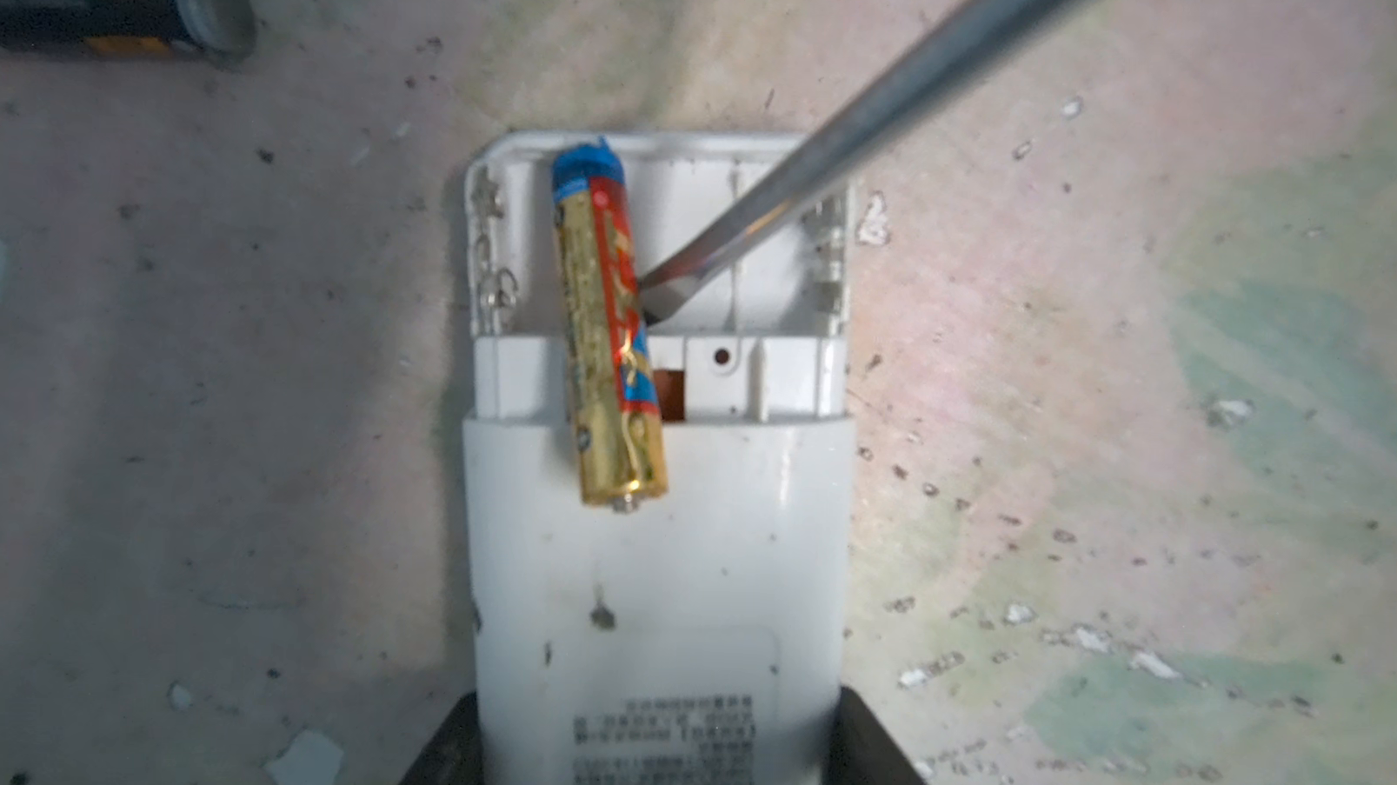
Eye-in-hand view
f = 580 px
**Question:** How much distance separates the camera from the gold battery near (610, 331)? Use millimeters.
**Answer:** ~68 millimeters.

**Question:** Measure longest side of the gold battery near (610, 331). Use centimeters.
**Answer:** ~4.2 centimeters.

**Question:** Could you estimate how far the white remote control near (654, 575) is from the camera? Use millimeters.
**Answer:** ~76 millimeters.

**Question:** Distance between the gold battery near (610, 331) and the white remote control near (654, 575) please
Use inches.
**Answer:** ~1.2 inches.

